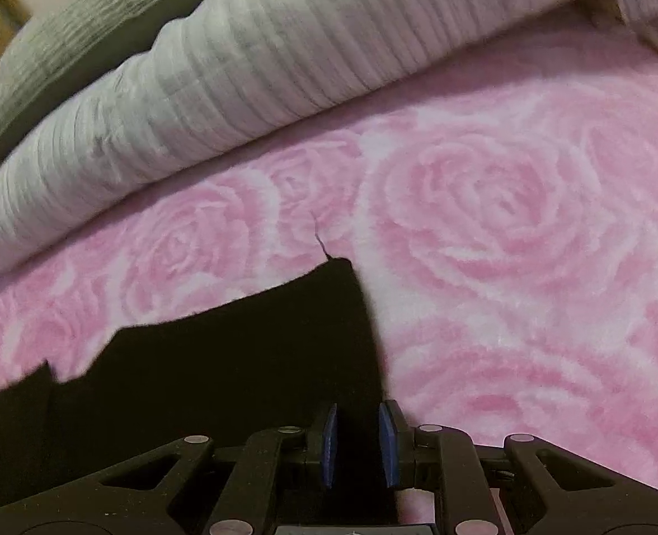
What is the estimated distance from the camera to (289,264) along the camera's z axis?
0.809 feet

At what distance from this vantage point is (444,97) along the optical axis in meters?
0.286

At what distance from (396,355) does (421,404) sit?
0.090 feet

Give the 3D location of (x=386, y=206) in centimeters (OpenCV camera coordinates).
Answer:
(3.4, -3.7, 24.4)

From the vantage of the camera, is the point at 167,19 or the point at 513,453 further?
the point at 167,19

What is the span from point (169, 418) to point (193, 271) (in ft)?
0.378

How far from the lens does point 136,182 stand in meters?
0.361

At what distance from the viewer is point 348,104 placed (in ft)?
1.060

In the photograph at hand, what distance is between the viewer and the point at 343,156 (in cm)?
28.4

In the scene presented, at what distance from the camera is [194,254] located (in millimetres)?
286

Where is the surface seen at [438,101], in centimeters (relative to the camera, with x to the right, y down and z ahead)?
(8.0, -12.7, 28.6)

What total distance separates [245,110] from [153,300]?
0.552ft

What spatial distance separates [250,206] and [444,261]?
0.147m

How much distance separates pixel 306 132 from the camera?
0.320m

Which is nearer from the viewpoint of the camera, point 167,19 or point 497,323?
point 497,323

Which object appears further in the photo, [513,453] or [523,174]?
[523,174]

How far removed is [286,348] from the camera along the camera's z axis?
7.31 inches
